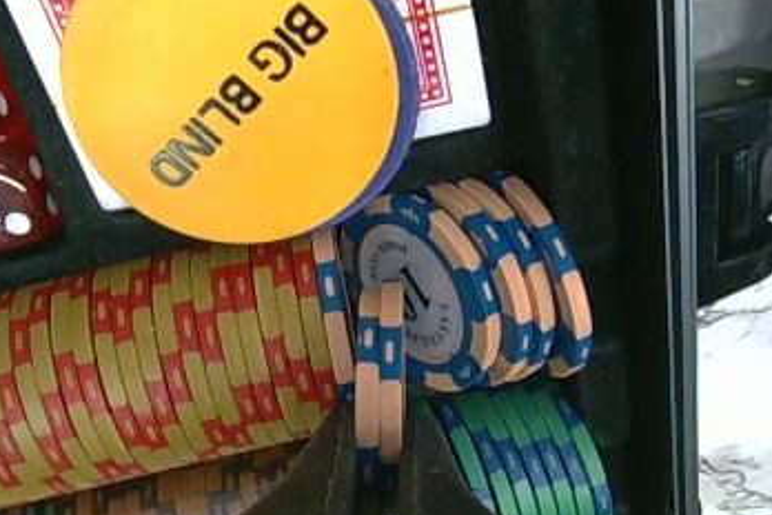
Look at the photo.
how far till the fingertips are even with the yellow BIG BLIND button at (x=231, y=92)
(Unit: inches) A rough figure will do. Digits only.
1
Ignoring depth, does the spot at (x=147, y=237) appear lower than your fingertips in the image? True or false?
False.
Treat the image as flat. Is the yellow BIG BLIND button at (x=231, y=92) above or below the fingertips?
Above.
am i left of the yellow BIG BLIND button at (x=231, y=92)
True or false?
False.
